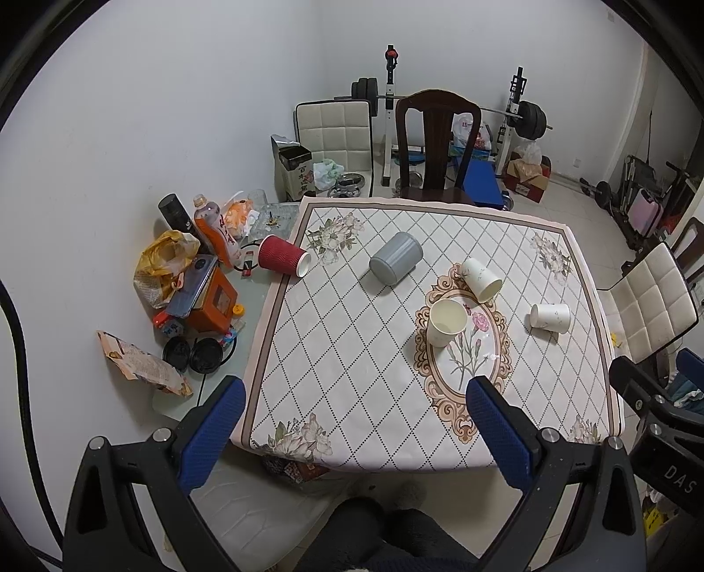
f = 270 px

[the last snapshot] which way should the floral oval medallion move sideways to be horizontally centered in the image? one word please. left
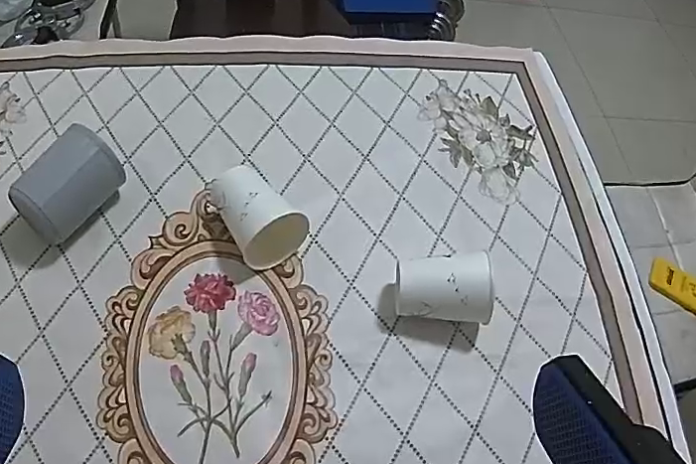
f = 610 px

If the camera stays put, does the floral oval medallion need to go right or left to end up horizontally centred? right
